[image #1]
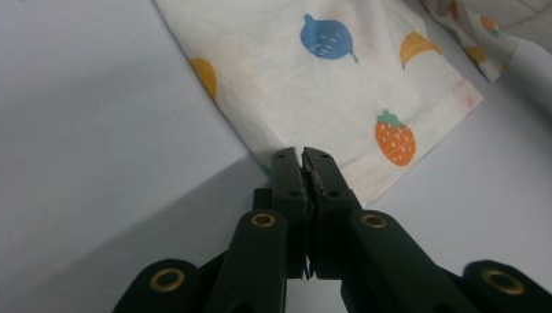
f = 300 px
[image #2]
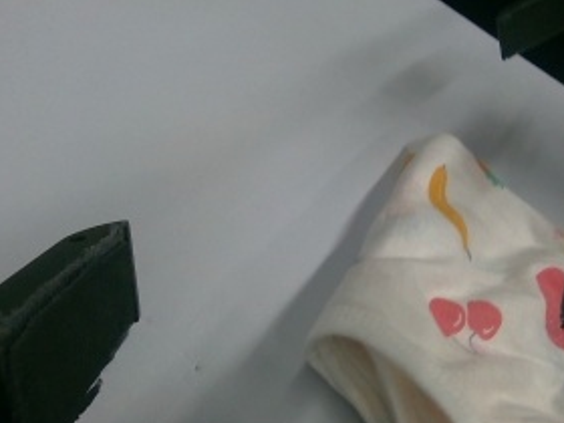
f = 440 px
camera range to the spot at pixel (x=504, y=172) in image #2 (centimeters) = 25.5
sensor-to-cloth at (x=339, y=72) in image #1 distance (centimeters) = 14.4
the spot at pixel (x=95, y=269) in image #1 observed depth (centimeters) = 7.9
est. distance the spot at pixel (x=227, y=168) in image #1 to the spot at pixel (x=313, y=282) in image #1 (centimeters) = 5.0
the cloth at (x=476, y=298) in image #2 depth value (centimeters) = 16.1
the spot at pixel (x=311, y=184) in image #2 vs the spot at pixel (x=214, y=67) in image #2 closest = spot at pixel (x=311, y=184) in image #2
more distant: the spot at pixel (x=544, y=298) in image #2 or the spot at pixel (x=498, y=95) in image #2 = spot at pixel (x=498, y=95) in image #2
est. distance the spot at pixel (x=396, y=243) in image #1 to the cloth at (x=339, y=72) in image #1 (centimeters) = 10.0
